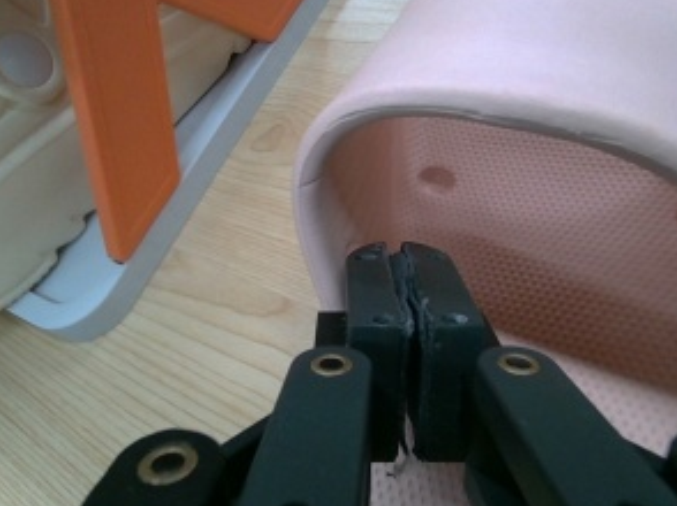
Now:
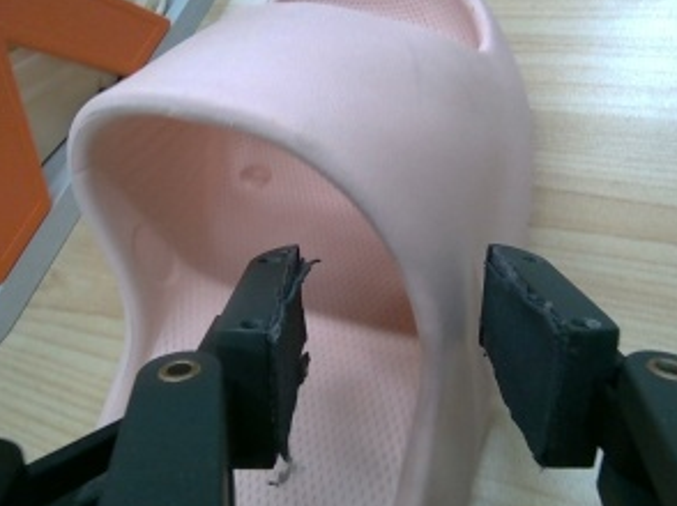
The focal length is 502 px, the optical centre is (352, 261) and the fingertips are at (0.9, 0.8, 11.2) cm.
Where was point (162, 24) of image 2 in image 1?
out of view
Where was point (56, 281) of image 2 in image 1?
[179, 263]
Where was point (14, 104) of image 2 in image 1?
[158, 67]
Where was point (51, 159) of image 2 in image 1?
[180, 125]
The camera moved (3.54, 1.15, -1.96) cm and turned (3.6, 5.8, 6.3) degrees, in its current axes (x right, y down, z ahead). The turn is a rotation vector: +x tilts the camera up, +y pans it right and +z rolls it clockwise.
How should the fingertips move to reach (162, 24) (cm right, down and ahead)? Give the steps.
Match in image 1: out of view, so can't triangulate
Depth by eye ~ 23.6 cm
Right of the camera ~ -9.0 cm
Down from the camera ~ -11.3 cm
Offset = (right, down, depth) - fingertips = (-9.0, -11.3, 23.6) - (0.9, 0.8, 11.2) = (-9.9, -12.1, 12.4) cm
Would the fingertips close on that exact spot? no
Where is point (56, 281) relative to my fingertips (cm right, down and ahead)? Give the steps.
Match in image 1: (179, 263)
Lens distortion: small
Corrected for the turn = (179, 263) rotated by (-3.6, -5.8, -6.3) degrees = (122, 318)
Disparity in x = 122 - 56 = 66 px
Pixels from centre = 122 - 352 = -230 px
Depth = (focal length * move right - pixels from centre * move ahead) / disparity = (502 * 3.54 - (-230) * (-1.96)) / 66 = (1777.08 - 450.8) / 66 = 1326.28 / 66 = 20.1 cm
Right of the camera = (x - centre x) * depth / focal length = (56 - 352) * 20.1 / 502 = -11.9 cm
Down from the camera = (y - centre y) * depth / focal length = (281 - 261) * 20.1 / 502 = 0.8 cm
Offset = (right, down, depth) - fingertips = (-11.9, 0.8, 20.1) - (0.9, 0.8, 11.2) = (-12.8, 0.0, 8.9) cm
Would the fingertips close on that exact spot? no
